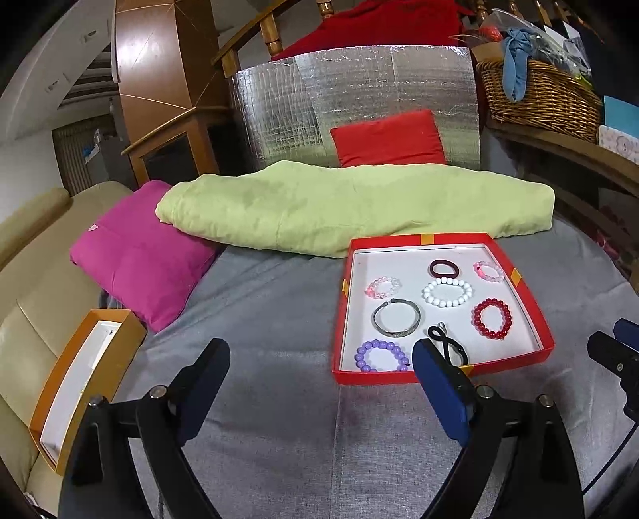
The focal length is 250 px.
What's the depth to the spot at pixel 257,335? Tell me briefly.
Roughly 0.336m from the viewpoint.

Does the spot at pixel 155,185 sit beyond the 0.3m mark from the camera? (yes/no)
Yes

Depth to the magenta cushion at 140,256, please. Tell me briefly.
Close to 0.412m.

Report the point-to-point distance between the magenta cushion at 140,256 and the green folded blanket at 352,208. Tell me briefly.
Best guess: 0.442m.

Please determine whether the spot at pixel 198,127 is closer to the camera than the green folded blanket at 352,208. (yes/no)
No

